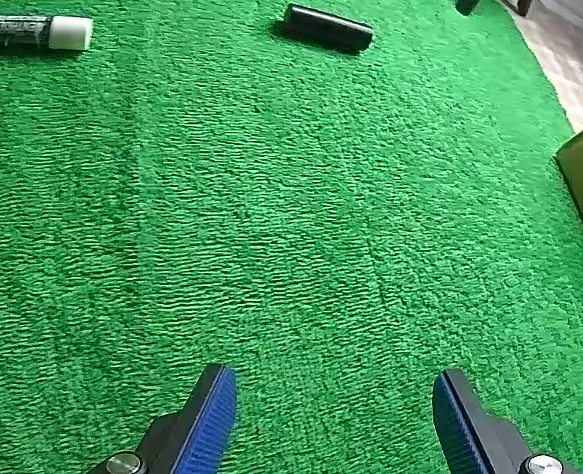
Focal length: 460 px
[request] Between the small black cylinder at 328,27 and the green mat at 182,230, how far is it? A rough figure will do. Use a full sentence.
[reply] Going straight from the green mat at 182,230 to the small black cylinder at 328,27 covers 6 in.
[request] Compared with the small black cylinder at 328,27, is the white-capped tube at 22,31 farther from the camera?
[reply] No.
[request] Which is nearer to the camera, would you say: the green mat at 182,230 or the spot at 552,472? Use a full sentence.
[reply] Between the spot at 552,472 and the green mat at 182,230, the nearer to the camera turns out to be the spot at 552,472.
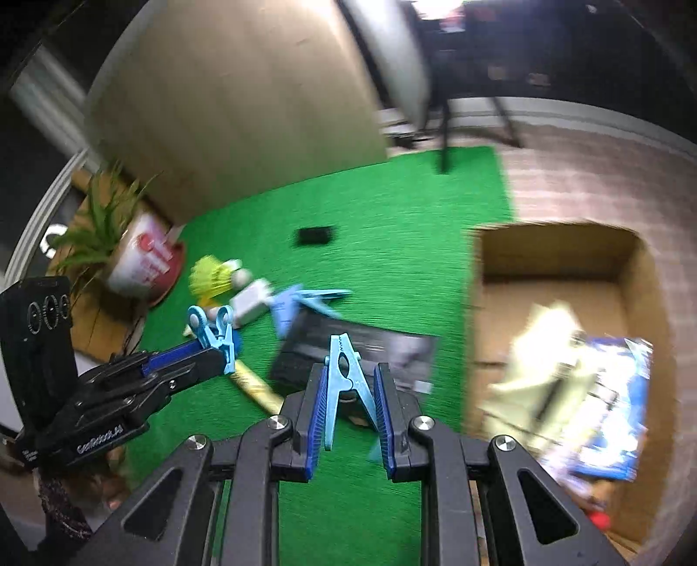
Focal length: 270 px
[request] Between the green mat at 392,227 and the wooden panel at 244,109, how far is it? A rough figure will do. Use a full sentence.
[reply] Going straight from the wooden panel at 244,109 to the green mat at 392,227 covers 11 in.
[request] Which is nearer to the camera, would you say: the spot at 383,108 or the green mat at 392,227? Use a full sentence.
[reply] Between the green mat at 392,227 and the spot at 383,108, the nearer to the camera turns out to be the green mat at 392,227.
